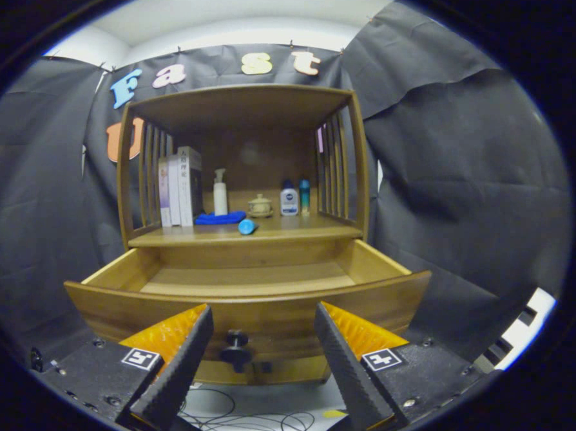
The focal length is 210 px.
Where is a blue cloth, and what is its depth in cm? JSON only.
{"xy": [235, 217], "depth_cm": 62.9}
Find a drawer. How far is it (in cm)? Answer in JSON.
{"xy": [264, 282], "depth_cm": 44.8}
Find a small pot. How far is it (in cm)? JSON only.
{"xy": [261, 210], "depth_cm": 68.5}
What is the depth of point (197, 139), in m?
0.703
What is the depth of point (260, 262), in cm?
53.8
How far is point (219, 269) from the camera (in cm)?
53.4
